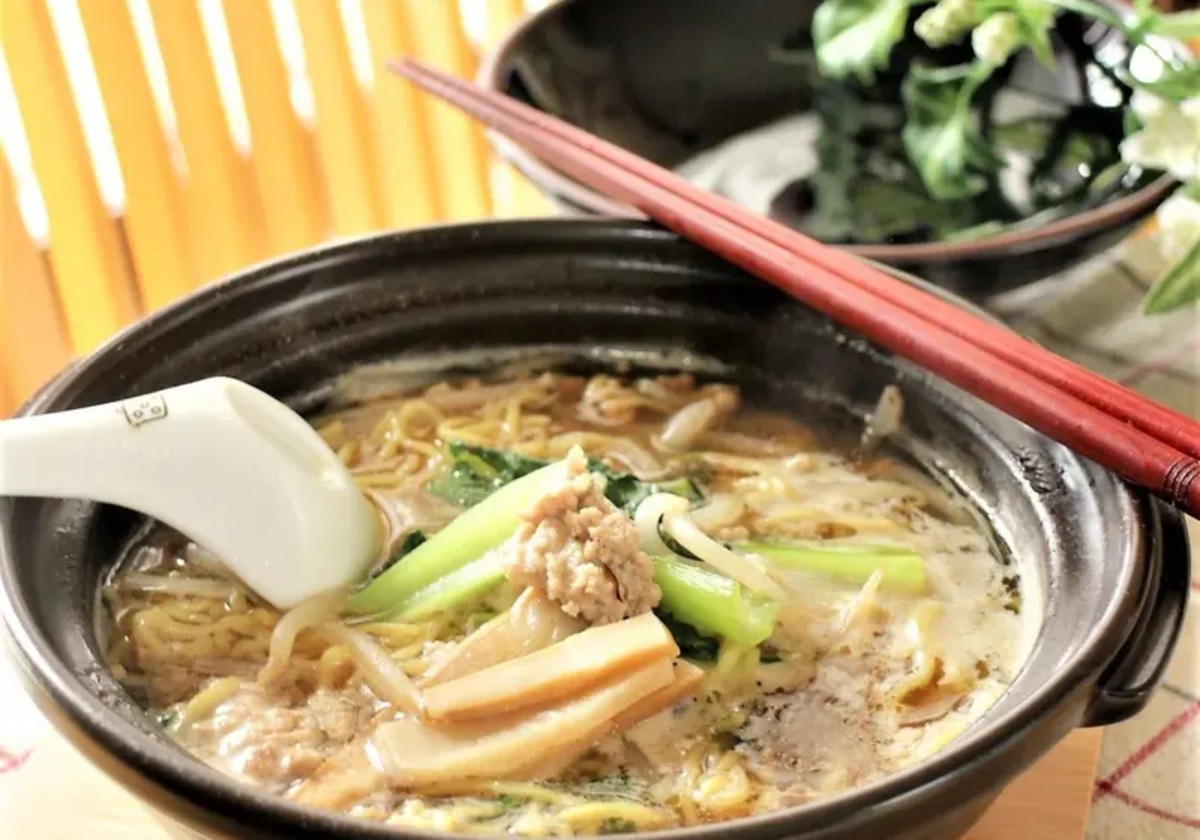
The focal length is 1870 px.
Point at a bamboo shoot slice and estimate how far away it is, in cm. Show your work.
Position in the image: (507, 734)
Opposite edges: (381, 767), (669, 683)
Apparent span = sqrt((669 - 381)^2 + (767 - 683)^2) = 300 px
Actual span: about 5.3 cm
Depth = focal length * actual span / apparent span = 1870 * 5.3 / 300 = 33.0 cm
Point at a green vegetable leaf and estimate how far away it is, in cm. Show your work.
Position in the image: (512, 467)
Opposite edges: (428, 482), (701, 494)
Apparent span = sqrt((701 - 428)^2 + (494 - 482)^2) = 273 px
Actual span: about 6.0 cm
Depth = focal length * actual span / apparent span = 1870 * 6.0 / 273 = 41.1 cm
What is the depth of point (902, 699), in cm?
35.1
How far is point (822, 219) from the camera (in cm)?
54.4
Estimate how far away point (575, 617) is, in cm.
34.8
